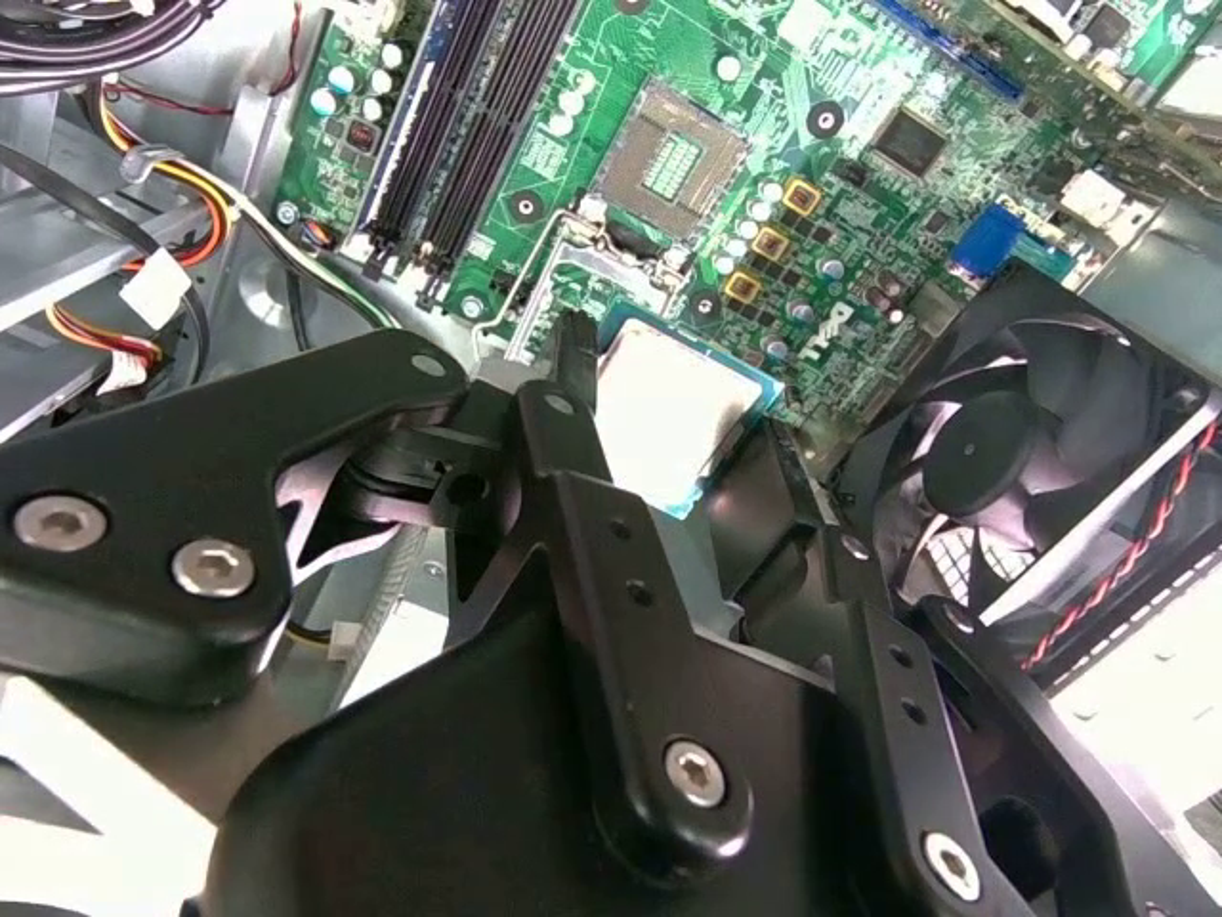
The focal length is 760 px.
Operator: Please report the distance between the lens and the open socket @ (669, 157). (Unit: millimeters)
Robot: Roughly 258 millimeters.
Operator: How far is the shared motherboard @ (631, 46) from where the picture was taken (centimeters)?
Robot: I'd say 24.2 centimeters.
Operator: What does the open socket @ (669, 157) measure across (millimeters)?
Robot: roughly 40 millimeters
